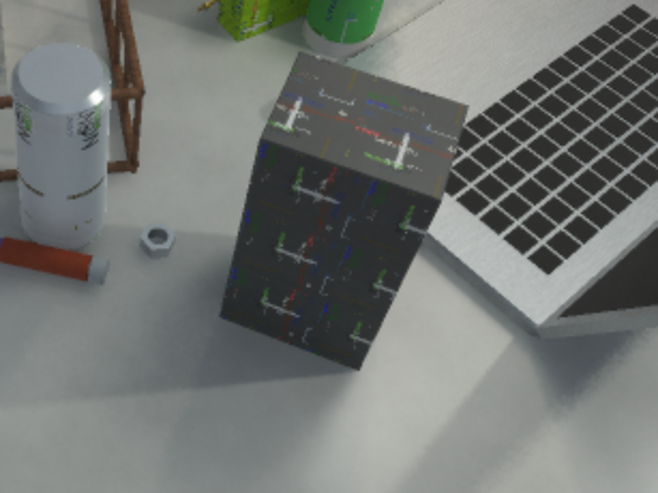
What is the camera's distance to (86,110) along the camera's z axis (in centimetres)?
49.8

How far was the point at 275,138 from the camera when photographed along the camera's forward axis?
1.524 ft

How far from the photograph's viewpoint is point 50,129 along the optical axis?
50.0cm

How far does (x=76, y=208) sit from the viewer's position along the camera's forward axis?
56.1cm

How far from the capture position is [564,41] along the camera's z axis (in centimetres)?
77.9
